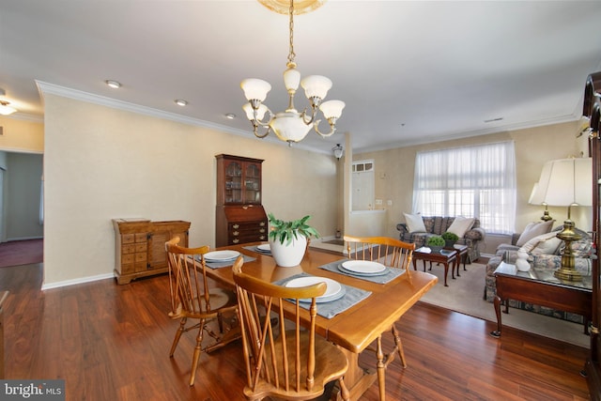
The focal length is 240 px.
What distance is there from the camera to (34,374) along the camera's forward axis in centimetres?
161

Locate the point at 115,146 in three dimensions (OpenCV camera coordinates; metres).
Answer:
(-2.75, -0.80, 3.55)

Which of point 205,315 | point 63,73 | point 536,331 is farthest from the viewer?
point 63,73

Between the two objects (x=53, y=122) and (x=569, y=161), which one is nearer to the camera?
(x=569, y=161)

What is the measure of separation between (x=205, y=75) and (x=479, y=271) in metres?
4.93

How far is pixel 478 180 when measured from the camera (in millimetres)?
5109

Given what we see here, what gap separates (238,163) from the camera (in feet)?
15.4

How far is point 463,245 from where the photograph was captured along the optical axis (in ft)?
14.3

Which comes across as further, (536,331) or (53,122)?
(53,122)

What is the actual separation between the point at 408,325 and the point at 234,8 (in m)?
3.10

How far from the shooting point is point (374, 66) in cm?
259

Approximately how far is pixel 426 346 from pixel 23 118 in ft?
22.4

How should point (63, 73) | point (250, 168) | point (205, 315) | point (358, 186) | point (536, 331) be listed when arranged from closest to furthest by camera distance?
1. point (205, 315)
2. point (536, 331)
3. point (63, 73)
4. point (250, 168)
5. point (358, 186)

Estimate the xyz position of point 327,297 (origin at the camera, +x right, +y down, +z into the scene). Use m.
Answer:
(0.12, 0.45, 1.11)

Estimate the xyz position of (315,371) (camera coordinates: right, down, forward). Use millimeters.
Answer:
(69, 764, 1065)

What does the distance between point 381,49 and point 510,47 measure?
1.21 metres

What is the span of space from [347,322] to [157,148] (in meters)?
4.13

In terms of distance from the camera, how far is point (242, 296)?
3.32 feet

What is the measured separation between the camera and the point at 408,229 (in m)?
5.36

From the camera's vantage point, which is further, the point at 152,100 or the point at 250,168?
the point at 250,168

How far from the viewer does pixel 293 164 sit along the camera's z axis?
19.7 ft

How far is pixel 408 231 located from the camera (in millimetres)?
5312

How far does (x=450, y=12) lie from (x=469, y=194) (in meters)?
4.42
